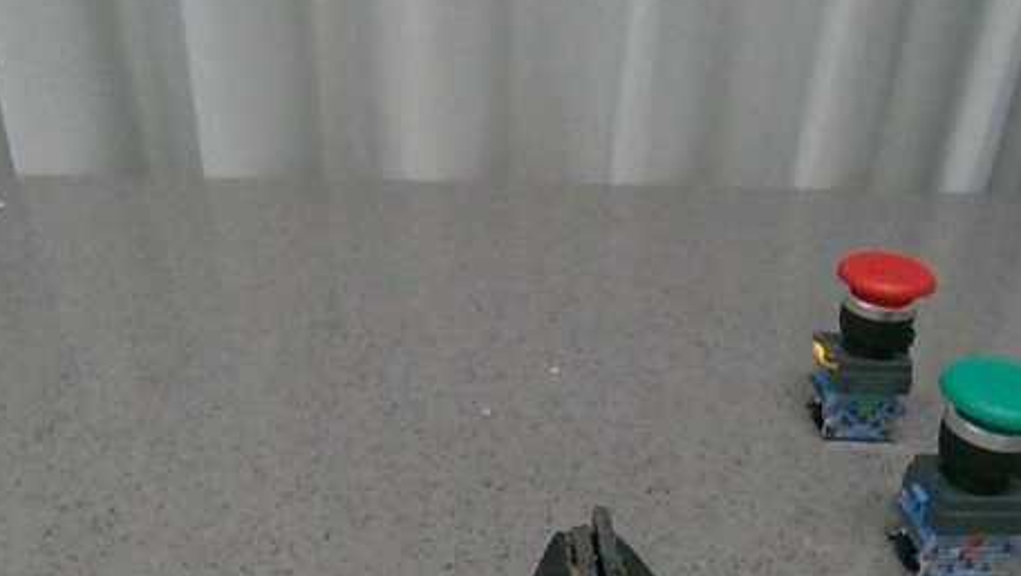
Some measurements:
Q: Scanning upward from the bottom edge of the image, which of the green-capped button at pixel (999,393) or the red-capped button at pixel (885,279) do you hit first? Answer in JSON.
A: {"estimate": "the green-capped button"}
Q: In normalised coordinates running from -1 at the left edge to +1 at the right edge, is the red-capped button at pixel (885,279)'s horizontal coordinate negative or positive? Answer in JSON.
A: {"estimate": "positive"}
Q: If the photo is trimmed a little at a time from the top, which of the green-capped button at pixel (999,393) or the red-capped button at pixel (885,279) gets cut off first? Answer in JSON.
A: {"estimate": "the red-capped button"}
